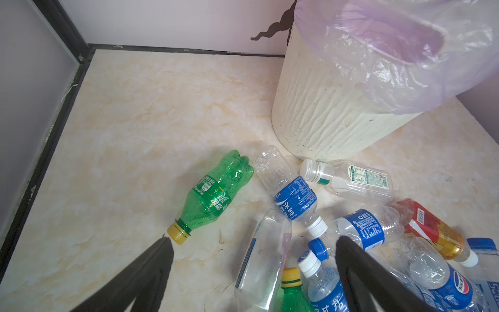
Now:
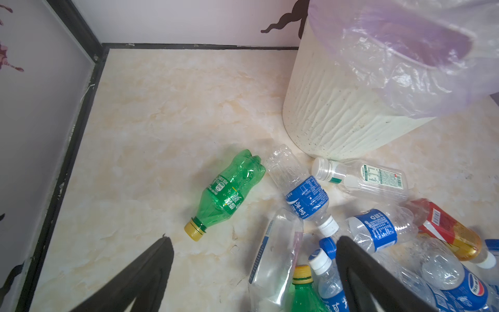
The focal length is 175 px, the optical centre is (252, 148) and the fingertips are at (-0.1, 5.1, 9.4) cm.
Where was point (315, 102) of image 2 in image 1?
[303, 102]
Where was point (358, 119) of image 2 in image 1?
[344, 117]
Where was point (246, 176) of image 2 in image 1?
[234, 177]
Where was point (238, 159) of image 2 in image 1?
[226, 159]
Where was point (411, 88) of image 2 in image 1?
[391, 83]
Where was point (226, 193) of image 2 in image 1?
[212, 193]
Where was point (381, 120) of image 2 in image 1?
[365, 118]
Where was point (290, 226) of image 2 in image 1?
[279, 227]
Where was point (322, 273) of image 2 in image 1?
[311, 275]
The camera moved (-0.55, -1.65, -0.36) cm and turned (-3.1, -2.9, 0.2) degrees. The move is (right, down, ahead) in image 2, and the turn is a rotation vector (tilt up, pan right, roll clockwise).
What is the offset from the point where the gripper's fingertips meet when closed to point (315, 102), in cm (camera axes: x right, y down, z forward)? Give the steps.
Match in image 1: (303, 102)
Lens distortion: small
Corrected for the turn = (303, 102) rotated by (3.1, 2.9, -0.2) degrees = (313, 91)
Parallax in y = 91 - 102 = -11 px
Pixels from centre = 91 - 148 = -57 px
Depth = (focal length * move down - pixels from centre * move ahead) / parallax = (175 * (-1.65) - (-57) * (-0.36)) / (-11) = (-288.75 - 20.52) / (-11) = -309.27 / (-11) = 28.1 cm
Right of the camera ~ 10.3 cm
Down from the camera ~ -6.9 cm
Offset = (right, down, depth) - fingertips = (10.3, -6.9, 28.1) - (-0.1, 5.1, 9.4) = (10.4, -12.0, 18.7) cm
Is that point where the fingertips would close? no
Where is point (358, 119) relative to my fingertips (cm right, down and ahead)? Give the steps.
Match in image 1: (344, 117)
Lens distortion: small
Corrected for the turn = (344, 117) rotated by (3.1, 2.9, -0.2) degrees = (357, 106)
Parallax in y = 106 - 119 = -13 px
Pixels from centre = 106 - 148 = -42 px
Depth = (focal length * move down - pixels from centre * move ahead) / parallax = (175 * (-1.65) - (-42) * (-0.36)) / (-13) = (-288.75 - 15.12) / (-13) = -303.87 / (-13) = 23.4 cm
Right of the camera ~ 14.3 cm
Down from the camera ~ -3.7 cm
Offset = (right, down, depth) - fingertips = (14.3, -3.7, 23.4) - (-0.1, 5.1, 9.4) = (14.4, -8.8, 14.0) cm
Is that point where the fingertips would close? no
